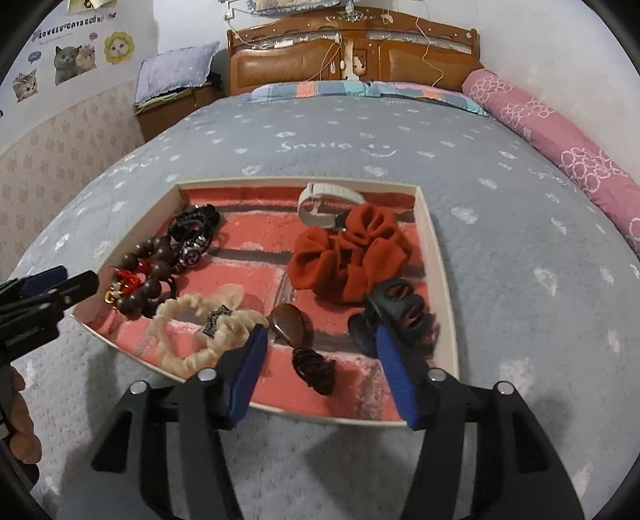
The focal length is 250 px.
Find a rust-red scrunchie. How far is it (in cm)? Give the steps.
Location: (341, 266)
Opposite edges: (291, 284), (403, 234)
Size in the image = sqrt((403 - 291)^2 + (284 - 234)^2) = 123 px
Actual size: about 9.3 cm
Distance = focal length * actual size / size in the image = 250 * 9.3 / 123 = 18.9 cm
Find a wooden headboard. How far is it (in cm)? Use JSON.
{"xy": [296, 58], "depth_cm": 117.5}
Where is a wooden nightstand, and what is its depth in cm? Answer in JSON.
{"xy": [159, 116], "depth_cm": 125.2}
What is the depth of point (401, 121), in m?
0.63
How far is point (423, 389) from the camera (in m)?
0.07
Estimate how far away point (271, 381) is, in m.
0.15
